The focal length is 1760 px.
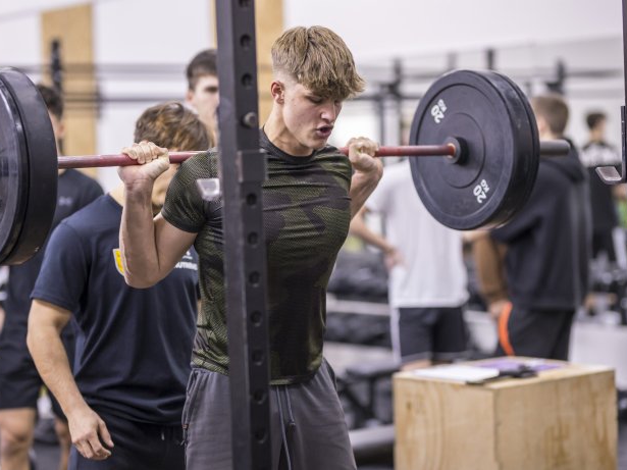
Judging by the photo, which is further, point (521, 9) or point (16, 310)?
point (521, 9)

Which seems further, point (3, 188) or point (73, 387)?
point (73, 387)

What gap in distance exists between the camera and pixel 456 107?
174 inches

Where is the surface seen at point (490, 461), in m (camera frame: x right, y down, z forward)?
(0.54, 0.69, 5.34)

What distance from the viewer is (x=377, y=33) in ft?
47.7

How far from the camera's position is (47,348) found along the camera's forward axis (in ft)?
13.3

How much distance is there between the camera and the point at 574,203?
697cm

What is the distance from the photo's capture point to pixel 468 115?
171 inches

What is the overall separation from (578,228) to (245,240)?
4375mm

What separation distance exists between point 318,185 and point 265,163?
28.4 inches

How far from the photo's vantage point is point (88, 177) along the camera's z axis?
5.59 m

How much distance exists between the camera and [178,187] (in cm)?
337

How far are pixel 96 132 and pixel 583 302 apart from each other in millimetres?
10281

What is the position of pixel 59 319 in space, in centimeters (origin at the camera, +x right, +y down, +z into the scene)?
(-59, 20, 411)

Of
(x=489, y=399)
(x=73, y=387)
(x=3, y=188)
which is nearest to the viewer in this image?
(x=3, y=188)

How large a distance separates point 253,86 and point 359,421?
6.48 m

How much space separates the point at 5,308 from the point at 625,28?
2.76m

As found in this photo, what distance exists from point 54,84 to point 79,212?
4945 mm

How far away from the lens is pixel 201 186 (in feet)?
9.17

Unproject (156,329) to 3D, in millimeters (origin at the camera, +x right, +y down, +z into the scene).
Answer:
(-376, 227, 4208)

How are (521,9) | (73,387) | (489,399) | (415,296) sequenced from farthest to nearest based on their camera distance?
(521,9) > (415,296) > (489,399) > (73,387)

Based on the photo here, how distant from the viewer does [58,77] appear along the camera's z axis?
930cm
